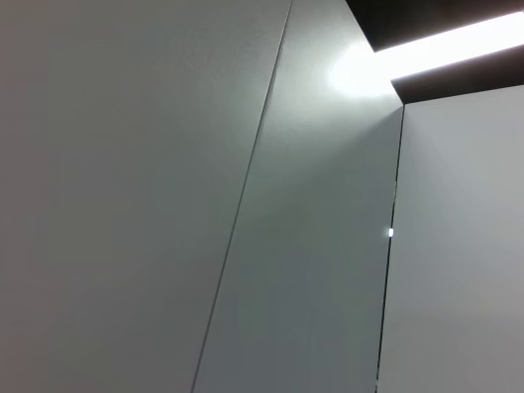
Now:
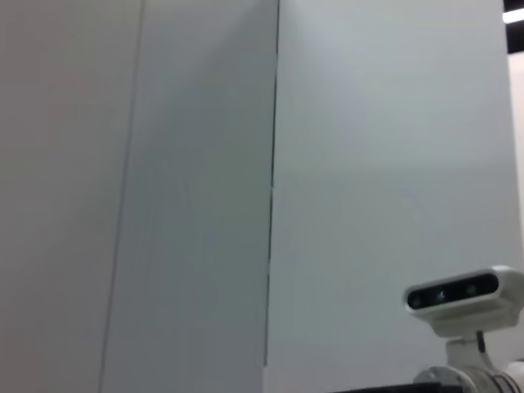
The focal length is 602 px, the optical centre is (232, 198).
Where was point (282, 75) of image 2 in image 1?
[399, 201]
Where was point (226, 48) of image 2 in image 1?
[343, 156]
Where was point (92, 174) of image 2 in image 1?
[189, 244]
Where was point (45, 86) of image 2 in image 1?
[156, 135]
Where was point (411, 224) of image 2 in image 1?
out of view
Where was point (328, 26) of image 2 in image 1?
[454, 154]
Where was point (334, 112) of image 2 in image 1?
[459, 243]
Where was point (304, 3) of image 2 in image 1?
[427, 131]
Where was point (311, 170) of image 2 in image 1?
[429, 306]
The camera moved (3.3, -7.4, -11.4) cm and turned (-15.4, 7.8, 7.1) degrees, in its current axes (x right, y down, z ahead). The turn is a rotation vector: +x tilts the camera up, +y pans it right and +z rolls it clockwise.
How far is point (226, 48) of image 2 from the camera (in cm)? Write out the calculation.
Same point in image 1: (343, 156)
Lens distortion: small
Corrected for the turn = (343, 156) rotated by (15.4, -7.8, -7.1) degrees = (247, -21)
Shift in y = -21 - 48 = -69 px
Pixels from centre = -21 - 198 = -219 px
Depth = (focal length · move down - pixels from centre · move ahead) / shift = (602 · (-7.4) - (-219) · (-11.4)) / (-69) = (-4454.8 - 2496.6) / (-69) = -6951.4 / (-69) = 100.7 cm
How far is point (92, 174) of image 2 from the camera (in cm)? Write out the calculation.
Same point in image 1: (189, 244)
Lens distortion: small
Corrected for the turn = (189, 244) rotated by (15.4, -7.8, -7.1) degrees = (100, 91)
Shift in y = 91 - 174 = -83 px
Pixels from centre = 91 - 198 = -107 px
Depth = (focal length · move down - pixels from centre · move ahead) / shift = (602 · (-7.4) - (-107) · (-11.4)) / (-83) = (-4454.8 - 1219.8) / (-83) = -5674.6 / (-83) = 68.4 cm
